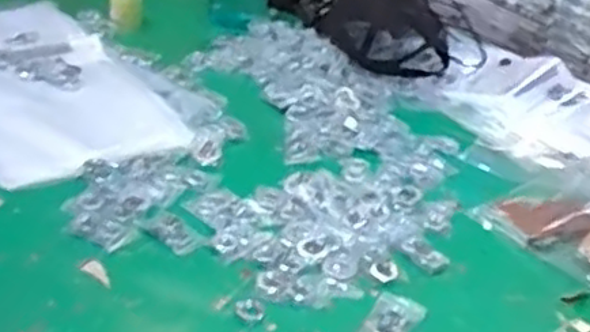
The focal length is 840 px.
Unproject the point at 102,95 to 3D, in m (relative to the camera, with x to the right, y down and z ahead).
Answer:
(-0.276, -0.100, 1.199)

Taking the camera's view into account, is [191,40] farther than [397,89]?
Yes

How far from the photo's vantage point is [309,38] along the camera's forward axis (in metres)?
1.44

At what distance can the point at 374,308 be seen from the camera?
859mm

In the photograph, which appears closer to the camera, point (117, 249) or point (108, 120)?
point (117, 249)

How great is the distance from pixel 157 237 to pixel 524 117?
645 mm

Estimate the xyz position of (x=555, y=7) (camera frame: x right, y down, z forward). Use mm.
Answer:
(867, -529, 2816)

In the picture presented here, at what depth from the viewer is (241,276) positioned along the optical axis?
88.1 centimetres

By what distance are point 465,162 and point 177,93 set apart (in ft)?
1.40

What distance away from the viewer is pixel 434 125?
1252 mm

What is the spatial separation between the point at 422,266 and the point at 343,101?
39.2 cm

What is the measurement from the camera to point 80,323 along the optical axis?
30.87 inches

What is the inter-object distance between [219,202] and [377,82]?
448 mm

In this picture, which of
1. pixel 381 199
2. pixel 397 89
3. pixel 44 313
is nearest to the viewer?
pixel 44 313

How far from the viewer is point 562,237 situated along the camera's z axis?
973 mm

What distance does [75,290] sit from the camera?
0.82 metres

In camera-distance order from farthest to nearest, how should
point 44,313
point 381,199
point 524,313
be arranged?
point 381,199 > point 524,313 > point 44,313

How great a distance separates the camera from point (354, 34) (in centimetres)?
136.5

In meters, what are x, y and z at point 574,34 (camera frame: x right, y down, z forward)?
(0.915, -0.431, 2.774)

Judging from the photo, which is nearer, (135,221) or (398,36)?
(135,221)

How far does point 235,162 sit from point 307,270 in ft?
0.76

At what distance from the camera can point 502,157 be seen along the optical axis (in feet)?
3.92

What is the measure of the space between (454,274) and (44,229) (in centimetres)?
45.2
